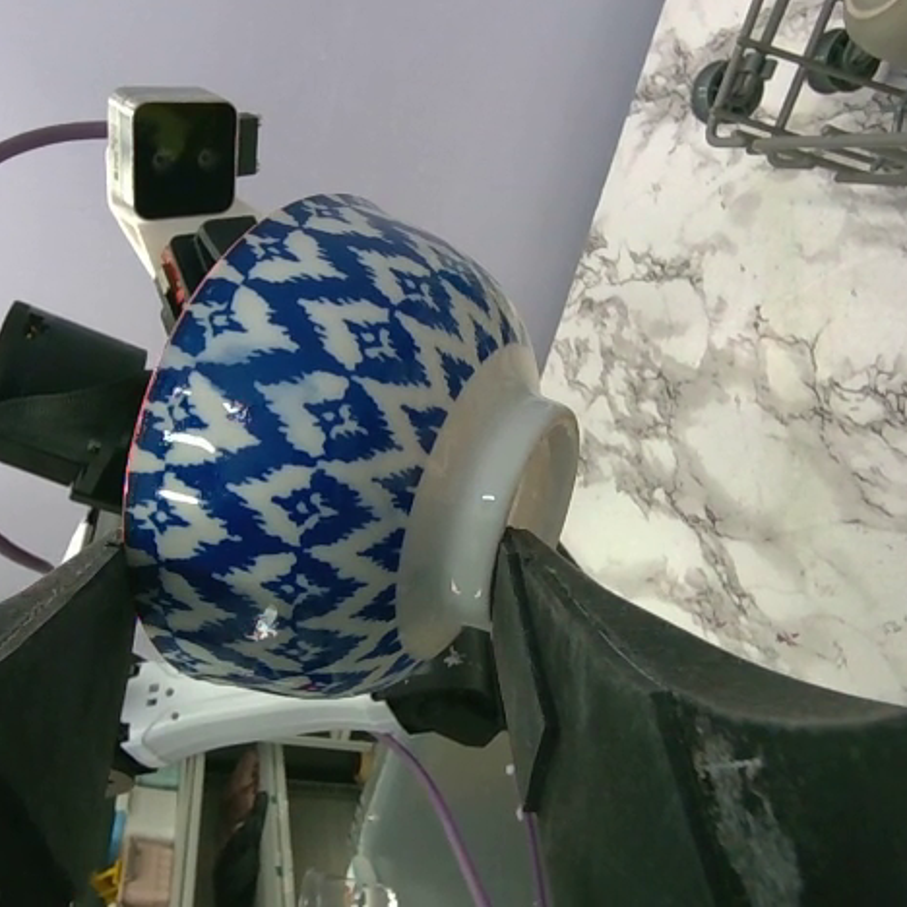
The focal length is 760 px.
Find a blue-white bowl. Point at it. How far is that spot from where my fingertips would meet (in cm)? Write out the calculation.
Where the fingertips would meet: pixel (326, 547), depth ~ 14.9 cm
Blue-white bowl: pixel (322, 359), depth ~ 12.6 cm
Forward = object depth - fingertip depth = 12.6 - 14.9 = -2.3 cm
Right of the fingertips ~ 0.0 cm
Down from the fingertips ~ -3.4 cm
Total distance = sqrt(forward**2 + right**2 + down**2) = sqrt((-2.3)**2 + 0.0**2 + (-3.4)**2) = 4.1 cm
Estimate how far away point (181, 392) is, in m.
0.125
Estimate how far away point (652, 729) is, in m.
0.077
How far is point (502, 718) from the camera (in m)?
0.496
